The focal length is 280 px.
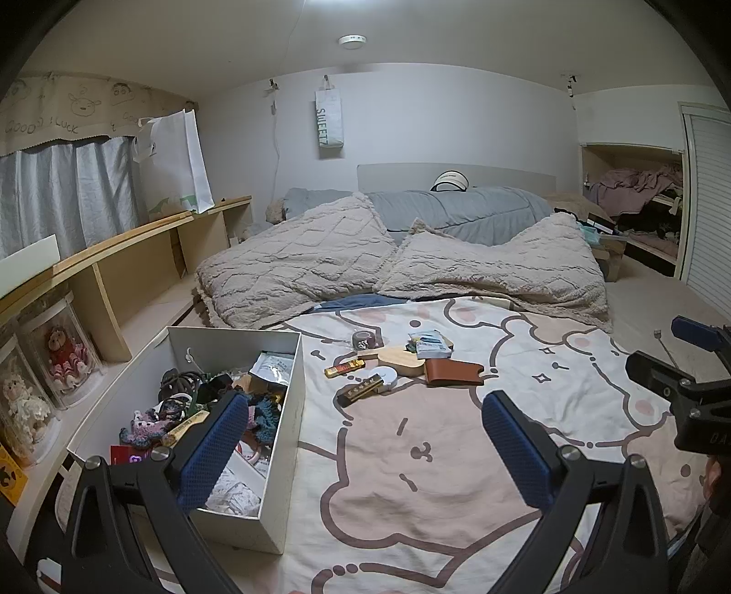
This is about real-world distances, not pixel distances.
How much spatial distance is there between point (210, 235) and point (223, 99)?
0.799 m

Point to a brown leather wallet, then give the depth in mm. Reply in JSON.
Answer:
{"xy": [452, 373], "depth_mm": 460}

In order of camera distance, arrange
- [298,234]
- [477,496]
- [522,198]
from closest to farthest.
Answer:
[477,496], [298,234], [522,198]

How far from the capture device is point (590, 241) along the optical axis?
729mm

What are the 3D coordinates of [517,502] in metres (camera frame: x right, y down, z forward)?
(0.181, 0.219, 0.238)

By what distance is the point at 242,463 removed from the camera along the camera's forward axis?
0.771 feet

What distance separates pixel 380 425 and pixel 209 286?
596 millimetres

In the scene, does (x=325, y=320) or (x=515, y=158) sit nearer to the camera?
(x=325, y=320)

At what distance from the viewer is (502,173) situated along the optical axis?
1240mm

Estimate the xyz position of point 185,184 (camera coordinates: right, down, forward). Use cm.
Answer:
(-58.4, -42.9, 72.1)

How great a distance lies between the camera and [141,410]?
322 mm

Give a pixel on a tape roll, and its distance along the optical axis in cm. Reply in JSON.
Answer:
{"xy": [364, 339], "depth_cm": 57.2}

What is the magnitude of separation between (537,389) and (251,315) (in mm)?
626

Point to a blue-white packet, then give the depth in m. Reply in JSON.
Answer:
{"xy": [431, 344], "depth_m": 0.527}

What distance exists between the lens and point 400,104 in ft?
3.574

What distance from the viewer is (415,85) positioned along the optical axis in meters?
1.035

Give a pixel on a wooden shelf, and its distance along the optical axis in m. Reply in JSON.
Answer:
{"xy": [137, 256], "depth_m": 0.772}

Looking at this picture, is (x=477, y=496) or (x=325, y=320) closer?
(x=477, y=496)

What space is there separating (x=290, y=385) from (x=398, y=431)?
0.555ft

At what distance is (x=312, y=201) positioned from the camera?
3.323 ft

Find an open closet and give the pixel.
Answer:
(640, 205)

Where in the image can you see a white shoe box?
[292,397]

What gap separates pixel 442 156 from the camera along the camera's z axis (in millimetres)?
1218
